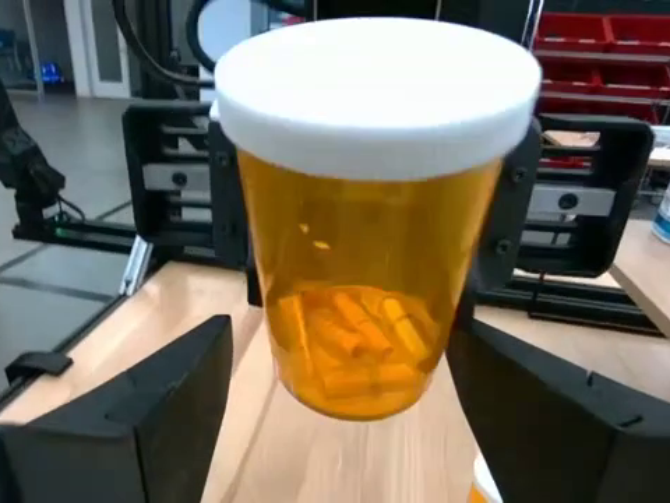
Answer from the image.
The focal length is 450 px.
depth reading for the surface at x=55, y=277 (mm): 2299
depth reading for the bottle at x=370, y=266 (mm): 70
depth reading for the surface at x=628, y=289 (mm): 396
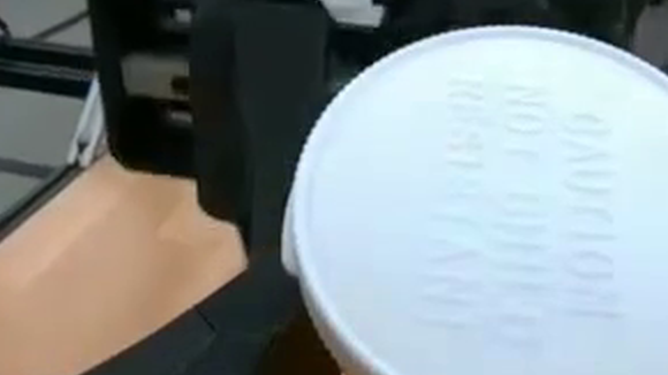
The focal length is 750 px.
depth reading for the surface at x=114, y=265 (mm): 501
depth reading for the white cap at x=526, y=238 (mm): 65
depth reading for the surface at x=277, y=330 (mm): 72
